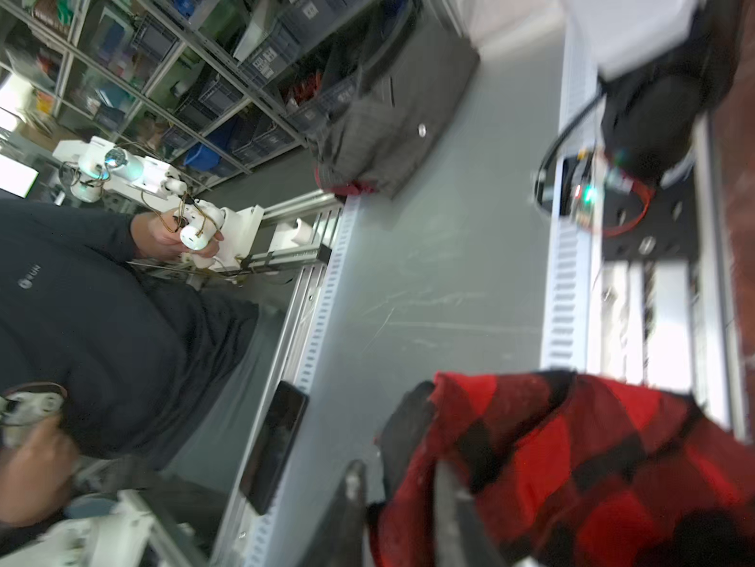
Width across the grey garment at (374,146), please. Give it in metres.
0.152 metres or so.

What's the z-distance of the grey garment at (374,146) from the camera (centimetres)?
I'd say 51.1 centimetres.

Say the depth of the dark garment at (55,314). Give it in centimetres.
About 62.6 centimetres from the camera.

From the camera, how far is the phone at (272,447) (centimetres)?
Somewhere near 48.6 centimetres.

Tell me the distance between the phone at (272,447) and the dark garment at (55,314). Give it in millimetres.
526 millimetres

